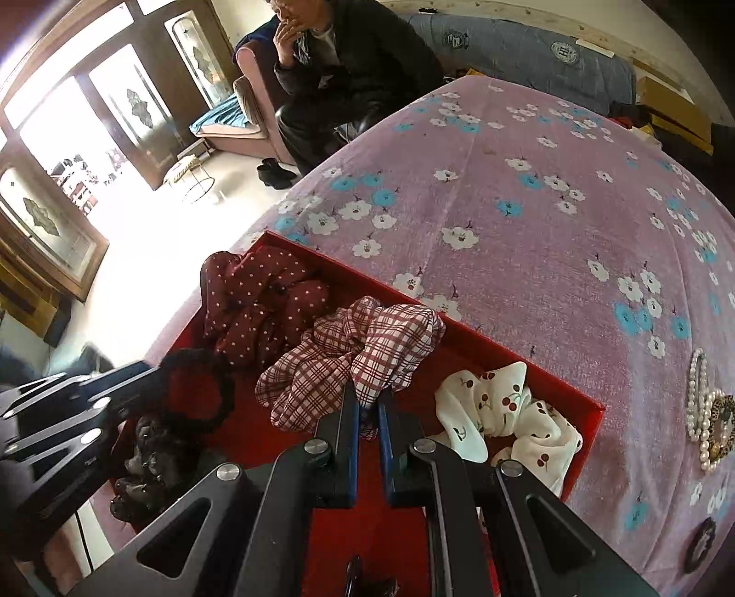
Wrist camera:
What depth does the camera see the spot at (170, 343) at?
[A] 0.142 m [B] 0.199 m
[B]
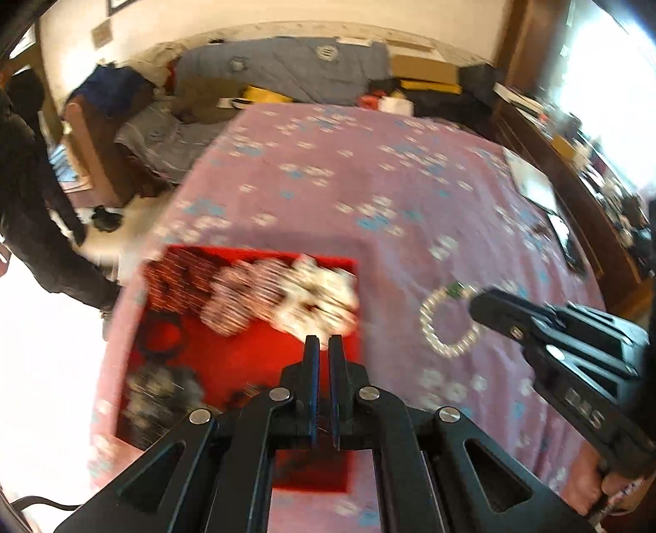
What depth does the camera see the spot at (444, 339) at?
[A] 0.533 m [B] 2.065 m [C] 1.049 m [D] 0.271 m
[D]
